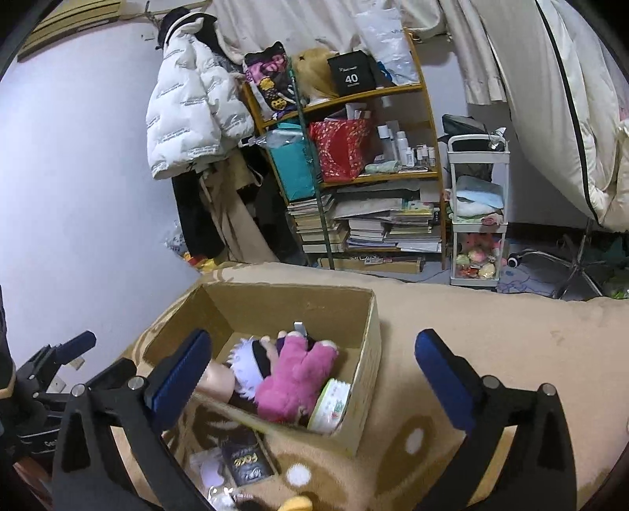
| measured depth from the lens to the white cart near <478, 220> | 62.2cm. |
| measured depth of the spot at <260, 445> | 20.0cm. |
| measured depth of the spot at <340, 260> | 115.3cm. |
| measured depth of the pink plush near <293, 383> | 21.8cm. |
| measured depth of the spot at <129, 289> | 98.4cm. |
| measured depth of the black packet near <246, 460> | 18.2cm. |
